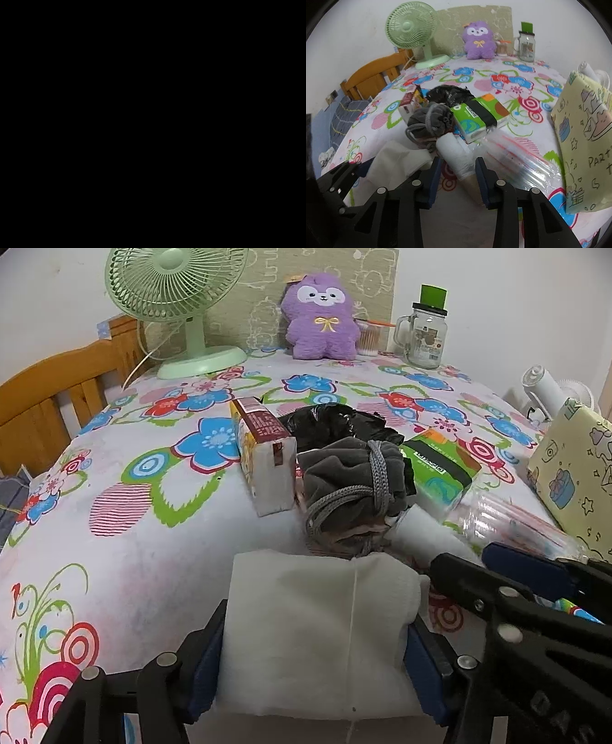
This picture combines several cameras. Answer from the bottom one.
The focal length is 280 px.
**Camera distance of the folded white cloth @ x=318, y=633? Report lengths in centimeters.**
8.6 cm

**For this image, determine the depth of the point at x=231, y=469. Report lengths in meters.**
0.204 m

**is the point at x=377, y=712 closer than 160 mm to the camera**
Yes

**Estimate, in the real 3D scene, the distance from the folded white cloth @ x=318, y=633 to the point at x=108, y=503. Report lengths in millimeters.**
186 mm

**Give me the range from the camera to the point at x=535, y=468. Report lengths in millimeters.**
196 mm

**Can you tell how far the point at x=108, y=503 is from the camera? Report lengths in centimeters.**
17.7 cm

